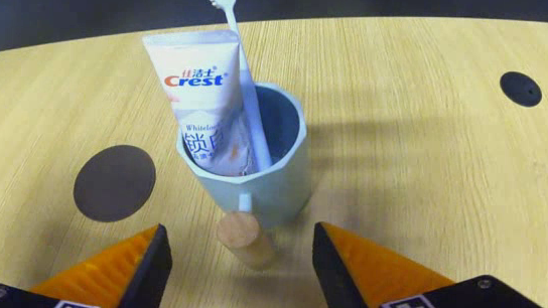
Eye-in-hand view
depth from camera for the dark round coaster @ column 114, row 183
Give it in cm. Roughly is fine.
about 29 centimetres
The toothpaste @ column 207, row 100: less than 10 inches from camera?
yes
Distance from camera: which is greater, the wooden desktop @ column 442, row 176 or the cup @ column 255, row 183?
the wooden desktop
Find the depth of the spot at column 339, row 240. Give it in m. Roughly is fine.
about 0.14 metres
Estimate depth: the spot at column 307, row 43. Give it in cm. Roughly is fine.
about 36 centimetres
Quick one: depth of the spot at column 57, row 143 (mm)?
about 328 millimetres
